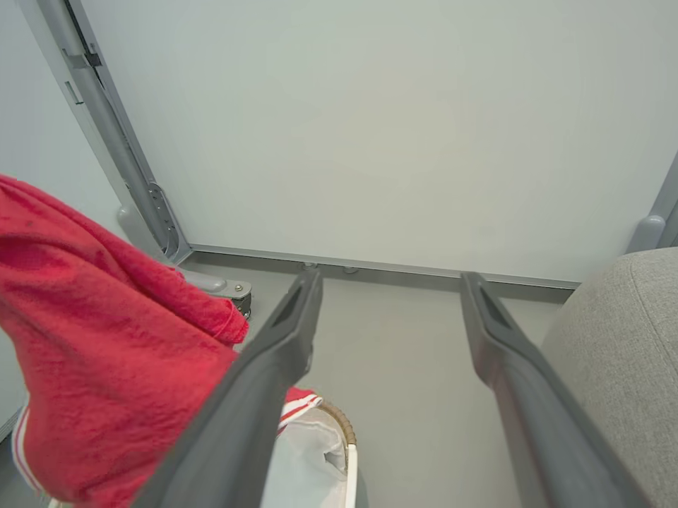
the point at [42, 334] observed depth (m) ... 0.183
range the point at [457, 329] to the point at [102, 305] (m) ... 0.595
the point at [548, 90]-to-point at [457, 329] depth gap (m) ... 0.205
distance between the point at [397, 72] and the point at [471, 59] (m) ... 0.105
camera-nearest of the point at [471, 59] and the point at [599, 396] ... point at [599, 396]
